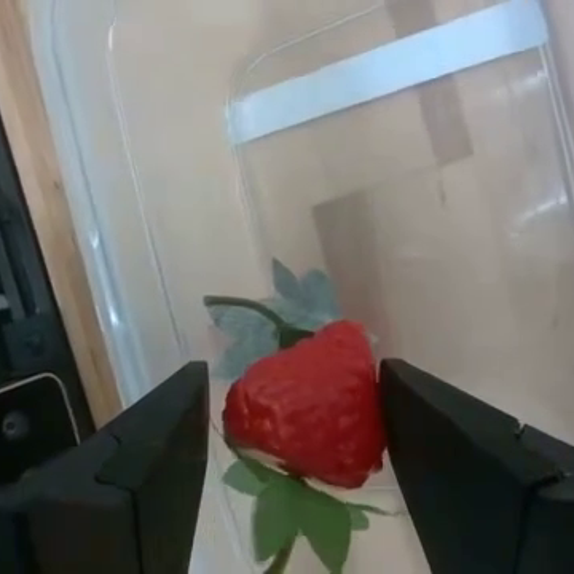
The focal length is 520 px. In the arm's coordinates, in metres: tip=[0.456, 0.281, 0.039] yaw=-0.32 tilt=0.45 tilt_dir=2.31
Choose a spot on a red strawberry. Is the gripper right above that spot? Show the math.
Red strawberry: at (310, 405)
Going straight down, the gripper lands at: (294, 378)
Error right in the image ~ 0.005 m
Error up in the image ~ -0.003 m
Image right, in the arm's axes = (cos(yaw), sin(yaw)) = (cos(-0.32), sin(-0.32)) = (0.949, -0.315)
Image up, in the arm's axes = (-sin(yaw), cos(yaw)) = (0.315, 0.949)
Move = error right * image right + error up * image up = 0.005 * (0.949, -0.315) + (-0.003) * (0.315, 0.949) = (0.004, -0.004) m
New position = tip + move = (0.456, 0.281) + (0.004, -0.004) = (0.460, 0.277) m
Distance to move = sqrt(0.004**2 + (-0.004)**2) = 0.006 m
Lined up (within 0.02 m)? 0.006 < 0.02, so yes
